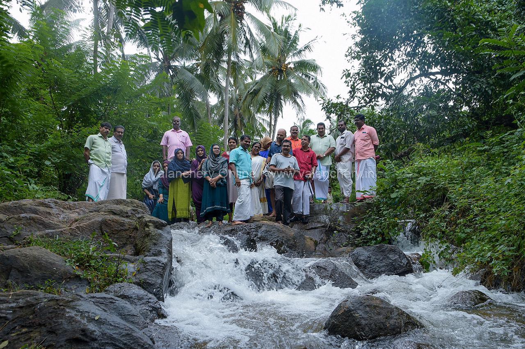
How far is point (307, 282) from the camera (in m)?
6.504
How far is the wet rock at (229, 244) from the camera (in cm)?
744.9
